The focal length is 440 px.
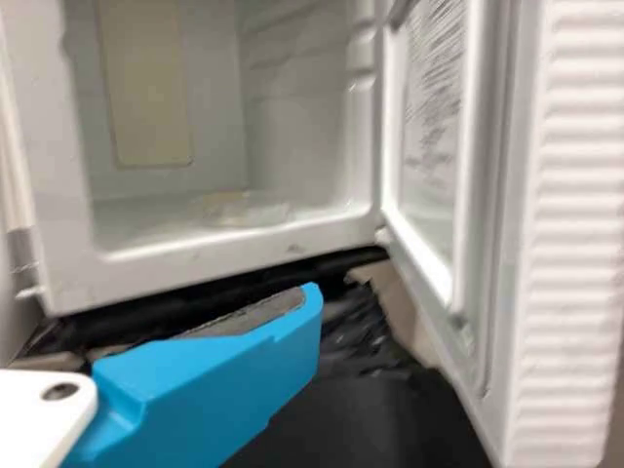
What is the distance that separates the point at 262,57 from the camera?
562 millimetres

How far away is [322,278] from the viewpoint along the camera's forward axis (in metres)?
0.428

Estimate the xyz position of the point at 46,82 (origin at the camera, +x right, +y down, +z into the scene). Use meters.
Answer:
(-0.159, -0.091, 0.265)

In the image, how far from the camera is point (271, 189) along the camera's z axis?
0.580m

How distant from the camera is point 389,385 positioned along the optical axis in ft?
1.043

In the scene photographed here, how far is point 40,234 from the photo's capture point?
0.901 ft

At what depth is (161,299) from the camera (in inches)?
13.74

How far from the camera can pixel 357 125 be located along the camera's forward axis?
1.511ft

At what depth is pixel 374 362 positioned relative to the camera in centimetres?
35.4

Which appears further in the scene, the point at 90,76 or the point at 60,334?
the point at 90,76

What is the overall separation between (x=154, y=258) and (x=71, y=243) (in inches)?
2.16

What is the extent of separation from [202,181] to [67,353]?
328 mm

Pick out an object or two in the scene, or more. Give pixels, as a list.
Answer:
- chamber door (570, 235)

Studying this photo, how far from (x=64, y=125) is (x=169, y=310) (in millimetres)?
153

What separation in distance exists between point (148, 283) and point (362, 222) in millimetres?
217

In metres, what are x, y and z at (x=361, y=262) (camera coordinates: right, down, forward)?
(0.051, 0.030, 0.452)

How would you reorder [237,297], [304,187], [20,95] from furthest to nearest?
[304,187]
[237,297]
[20,95]
